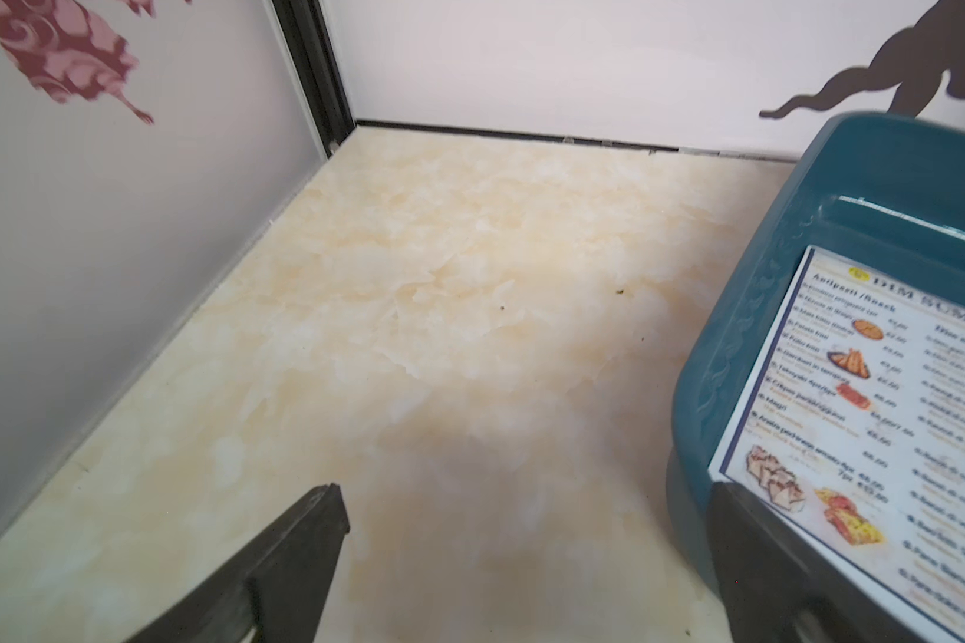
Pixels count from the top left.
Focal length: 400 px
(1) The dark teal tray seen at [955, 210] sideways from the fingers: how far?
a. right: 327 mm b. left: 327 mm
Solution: a
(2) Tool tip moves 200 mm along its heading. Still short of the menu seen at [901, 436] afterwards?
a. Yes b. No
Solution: b
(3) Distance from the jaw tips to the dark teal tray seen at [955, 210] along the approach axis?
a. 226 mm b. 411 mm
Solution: a
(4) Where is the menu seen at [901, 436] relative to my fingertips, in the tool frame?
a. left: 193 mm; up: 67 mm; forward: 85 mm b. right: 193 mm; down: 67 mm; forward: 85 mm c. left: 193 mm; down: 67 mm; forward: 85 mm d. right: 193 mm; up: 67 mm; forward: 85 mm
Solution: b
